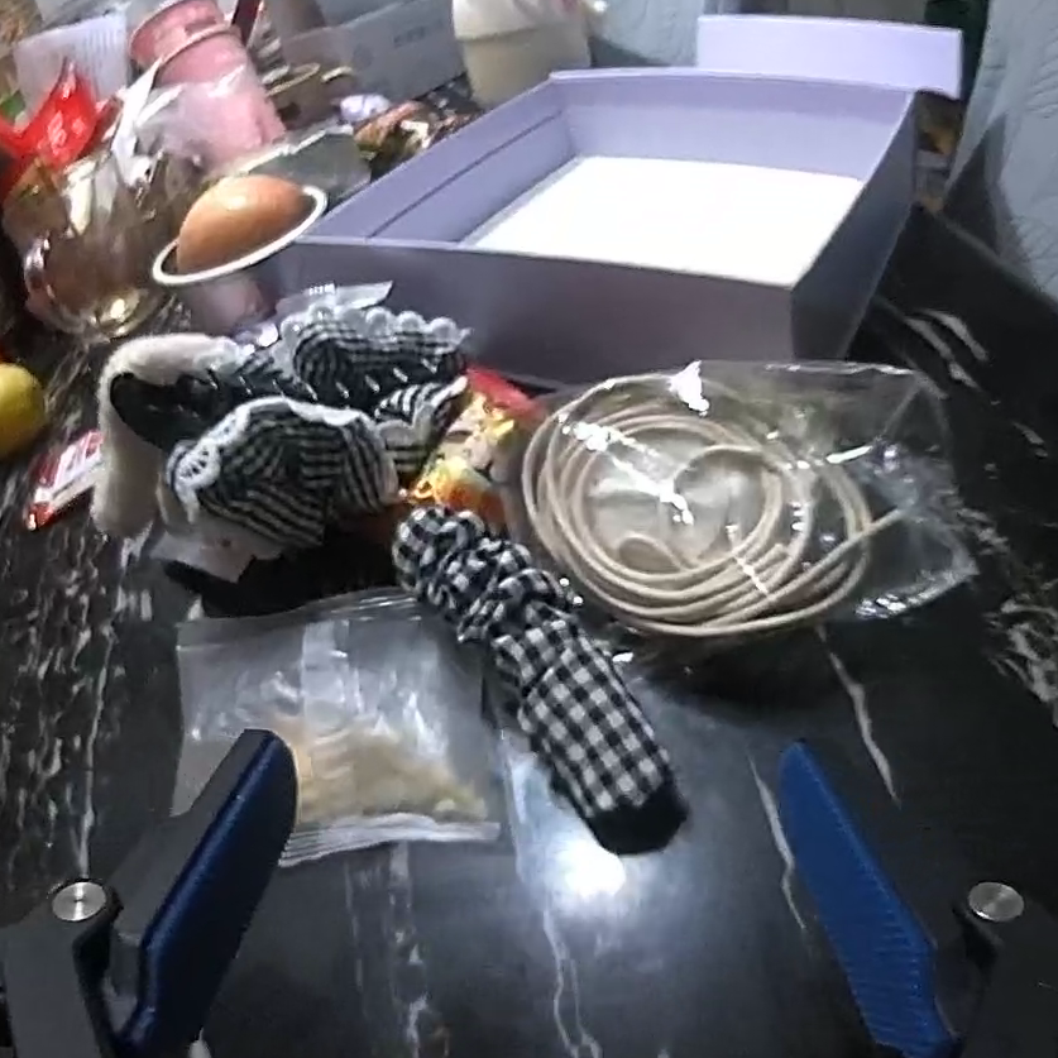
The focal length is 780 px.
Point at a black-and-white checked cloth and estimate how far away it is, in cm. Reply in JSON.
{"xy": [585, 723], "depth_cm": 16.7}
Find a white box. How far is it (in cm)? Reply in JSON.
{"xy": [388, 10], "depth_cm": 61.2}
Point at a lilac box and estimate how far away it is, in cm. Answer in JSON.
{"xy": [775, 187], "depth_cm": 36.8}
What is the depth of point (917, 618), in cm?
19.0
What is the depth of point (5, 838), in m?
0.199
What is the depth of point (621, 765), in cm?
16.1
